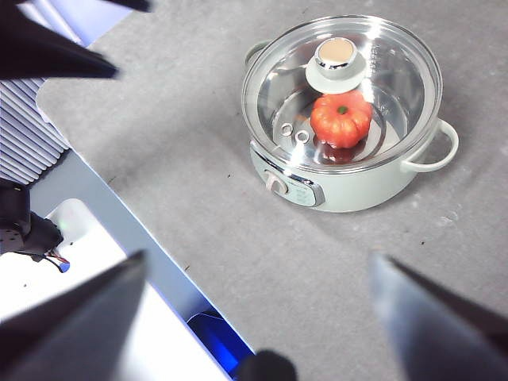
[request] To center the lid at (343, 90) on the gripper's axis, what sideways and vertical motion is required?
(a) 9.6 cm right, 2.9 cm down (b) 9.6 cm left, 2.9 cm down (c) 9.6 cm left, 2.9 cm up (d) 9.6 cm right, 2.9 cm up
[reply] d
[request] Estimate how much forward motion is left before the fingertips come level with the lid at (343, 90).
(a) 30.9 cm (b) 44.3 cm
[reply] a
